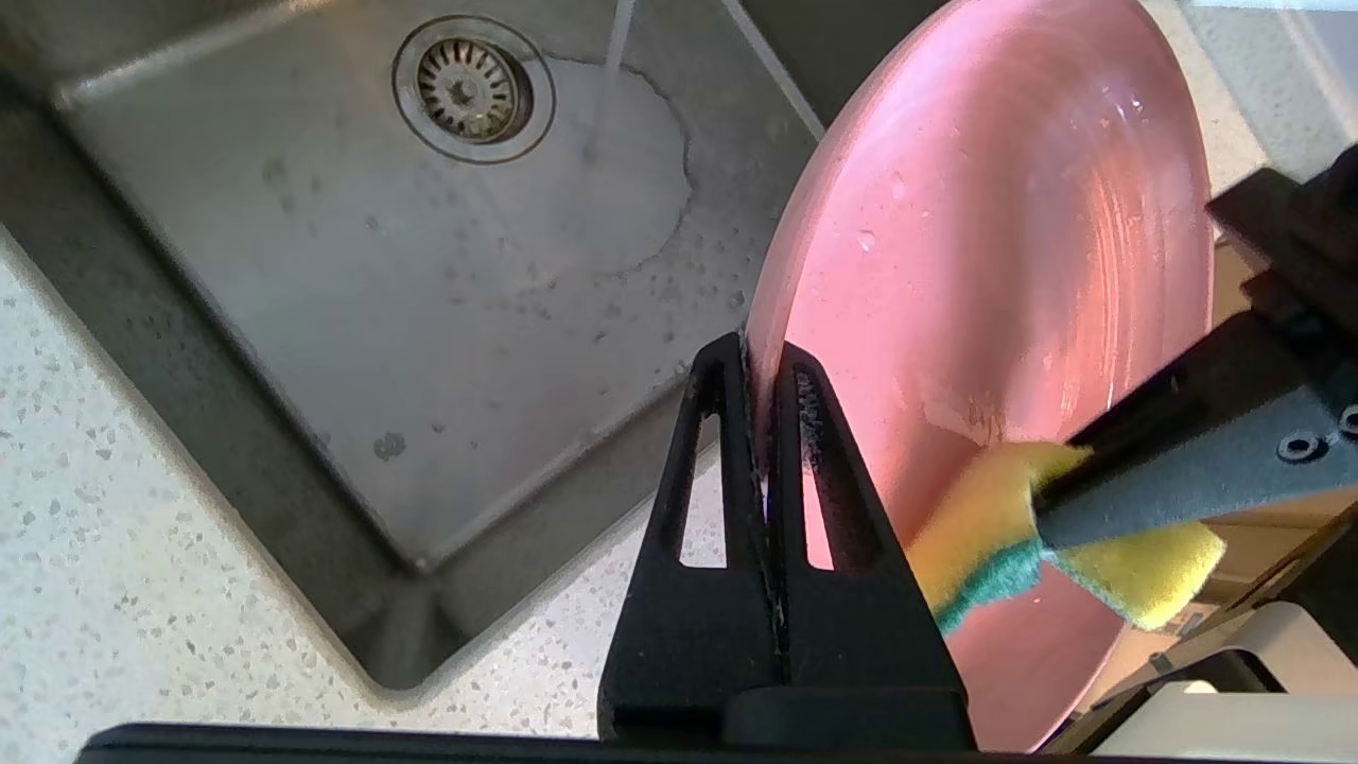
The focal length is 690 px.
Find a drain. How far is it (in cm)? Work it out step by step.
Position in the image: (473, 86)
Edge pixels: (394, 89), (553, 89)
Size in pixels = 553 - 394 = 159 px
Physical size ~ 11.8 cm
Distance = focal length * physical size / size in pixels = 690 * 11.8 / 159 = 51.2 cm
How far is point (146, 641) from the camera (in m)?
0.234
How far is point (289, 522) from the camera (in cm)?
31.3
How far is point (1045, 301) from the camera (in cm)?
21.6
